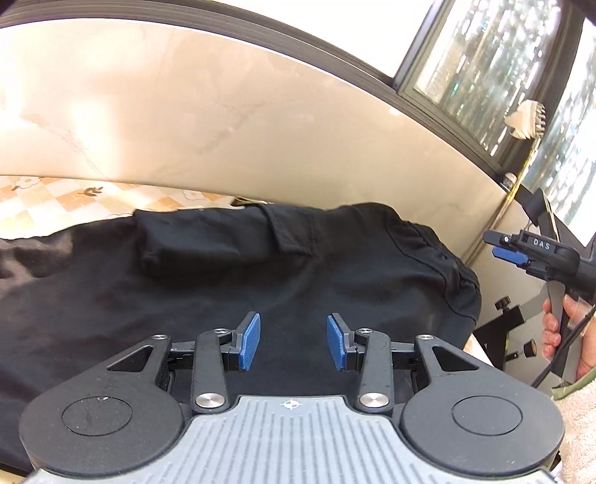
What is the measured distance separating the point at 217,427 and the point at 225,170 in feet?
1.601

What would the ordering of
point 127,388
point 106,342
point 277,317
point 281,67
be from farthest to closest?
1. point 281,67
2. point 277,317
3. point 106,342
4. point 127,388

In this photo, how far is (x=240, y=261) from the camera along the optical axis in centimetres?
29.2

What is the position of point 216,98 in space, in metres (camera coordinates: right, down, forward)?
(-0.130, -0.251, 0.395)

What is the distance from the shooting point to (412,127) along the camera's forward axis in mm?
539

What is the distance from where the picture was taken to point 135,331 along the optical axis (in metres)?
0.210

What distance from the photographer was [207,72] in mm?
359

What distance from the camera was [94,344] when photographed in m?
0.182

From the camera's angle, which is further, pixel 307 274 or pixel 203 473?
pixel 307 274

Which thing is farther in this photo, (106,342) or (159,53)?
(159,53)

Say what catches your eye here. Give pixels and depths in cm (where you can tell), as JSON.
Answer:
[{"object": "gathered elastic waistband", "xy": [447, 260]}, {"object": "fuzzy pale sleeve", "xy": [581, 427]}, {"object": "flapped cargo pocket", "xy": [291, 231], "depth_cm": 33.8}, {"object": "pants", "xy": [260, 282], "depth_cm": 30.6}, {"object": "table", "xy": [75, 194], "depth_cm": 33.9}]

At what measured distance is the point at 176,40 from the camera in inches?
12.03

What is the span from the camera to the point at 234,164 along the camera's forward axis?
0.482m

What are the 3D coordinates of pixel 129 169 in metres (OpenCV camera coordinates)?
(-0.293, -0.143, 0.410)

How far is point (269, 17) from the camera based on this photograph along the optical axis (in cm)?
43.6

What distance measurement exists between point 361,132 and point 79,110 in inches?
20.81

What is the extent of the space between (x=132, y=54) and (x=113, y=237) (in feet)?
0.972

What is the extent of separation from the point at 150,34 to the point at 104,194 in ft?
0.890
